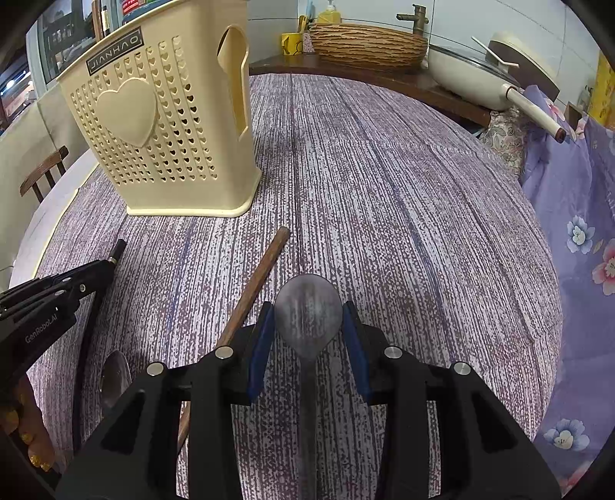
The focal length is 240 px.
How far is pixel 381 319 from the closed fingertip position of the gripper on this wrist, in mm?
40

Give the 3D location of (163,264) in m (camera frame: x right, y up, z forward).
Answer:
(-0.104, -0.012, 0.146)

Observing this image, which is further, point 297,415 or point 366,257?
point 366,257

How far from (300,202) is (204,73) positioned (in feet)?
0.38

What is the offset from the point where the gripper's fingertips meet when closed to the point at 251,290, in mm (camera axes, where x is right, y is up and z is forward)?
(-34, 12, 4)

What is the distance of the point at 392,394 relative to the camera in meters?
0.06

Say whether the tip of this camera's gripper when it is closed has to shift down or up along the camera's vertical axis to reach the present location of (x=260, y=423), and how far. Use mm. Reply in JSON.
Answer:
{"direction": "down", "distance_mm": 50}

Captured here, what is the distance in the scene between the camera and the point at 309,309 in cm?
11.6

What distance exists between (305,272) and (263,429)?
94 millimetres

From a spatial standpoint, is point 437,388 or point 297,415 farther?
point 297,415

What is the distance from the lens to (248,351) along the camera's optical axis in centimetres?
8.1

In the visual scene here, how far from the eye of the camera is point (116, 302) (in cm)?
12.6

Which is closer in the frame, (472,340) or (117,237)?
(472,340)

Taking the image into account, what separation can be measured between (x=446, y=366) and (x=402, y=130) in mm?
274

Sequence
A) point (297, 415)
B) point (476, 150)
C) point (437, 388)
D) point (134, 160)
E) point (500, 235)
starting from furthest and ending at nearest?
point (476, 150)
point (500, 235)
point (134, 160)
point (297, 415)
point (437, 388)

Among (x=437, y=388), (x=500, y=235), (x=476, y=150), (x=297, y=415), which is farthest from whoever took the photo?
(x=476, y=150)

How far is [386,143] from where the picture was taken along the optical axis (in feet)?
0.77

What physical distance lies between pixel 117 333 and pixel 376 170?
9.81 inches

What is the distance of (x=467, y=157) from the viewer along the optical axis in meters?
0.23

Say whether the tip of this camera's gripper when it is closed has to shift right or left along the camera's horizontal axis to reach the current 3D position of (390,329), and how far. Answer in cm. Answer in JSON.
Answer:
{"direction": "right", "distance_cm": 4.5}

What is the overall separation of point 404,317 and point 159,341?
0.480 feet

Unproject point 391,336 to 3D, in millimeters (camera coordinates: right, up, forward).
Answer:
(46, -48, 118)

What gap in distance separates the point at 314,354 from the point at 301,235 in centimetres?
8.0

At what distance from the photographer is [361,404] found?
97 mm

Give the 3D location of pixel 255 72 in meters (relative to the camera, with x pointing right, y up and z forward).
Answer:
(-0.165, 0.553, 0.580)

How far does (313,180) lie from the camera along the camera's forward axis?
194 millimetres

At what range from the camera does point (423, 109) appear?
1.066 feet
